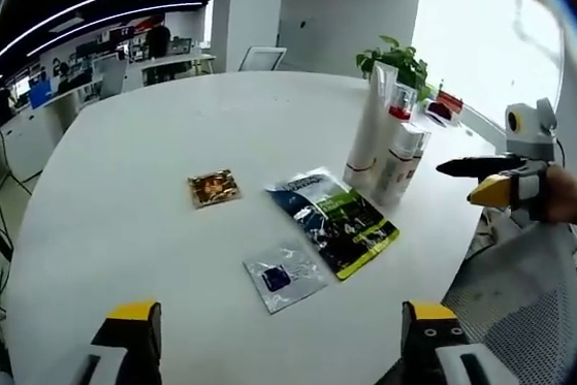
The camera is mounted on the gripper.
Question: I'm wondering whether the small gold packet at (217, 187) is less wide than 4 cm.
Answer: No

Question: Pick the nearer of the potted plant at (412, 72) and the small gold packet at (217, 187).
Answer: The small gold packet

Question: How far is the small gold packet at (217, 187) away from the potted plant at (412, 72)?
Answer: 38.1 in

